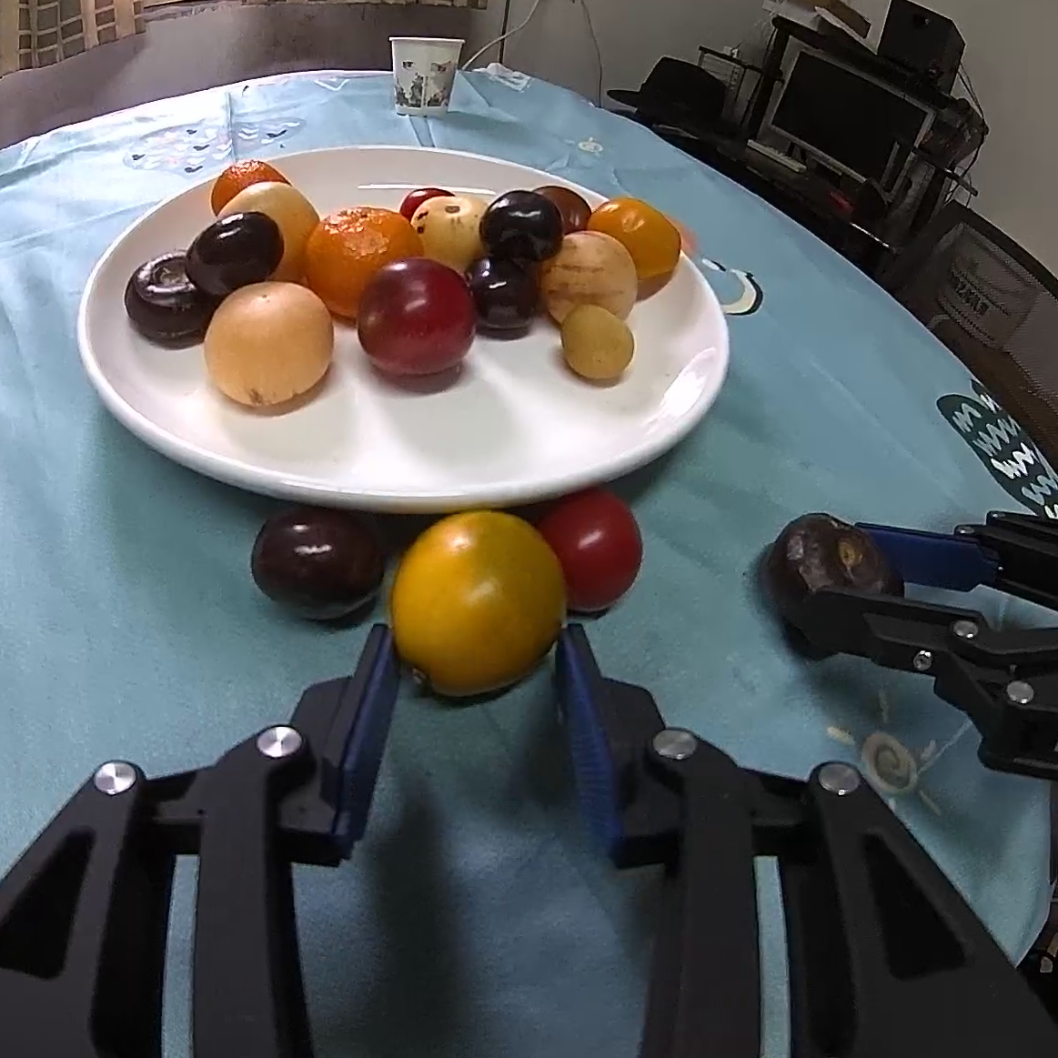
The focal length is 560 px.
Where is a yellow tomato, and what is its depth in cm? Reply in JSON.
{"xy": [475, 600], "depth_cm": 10.8}
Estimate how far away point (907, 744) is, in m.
0.126
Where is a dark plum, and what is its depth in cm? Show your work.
Pixel: (317, 562)
Opposite edges: (310, 620), (325, 510)
Size in the image = √((325 − 310)² + (620 − 510)²) = 111 px
True size ≈ 2.6 cm
Distance from the camera = focal length × true size / size in the image = 560 × 2.6 / 111 = 13.1 cm
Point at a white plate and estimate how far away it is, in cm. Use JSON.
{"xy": [384, 464], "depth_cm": 16.4}
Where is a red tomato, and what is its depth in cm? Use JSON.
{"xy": [593, 550], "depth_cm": 13.1}
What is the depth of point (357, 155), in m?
0.268
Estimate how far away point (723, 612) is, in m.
0.154
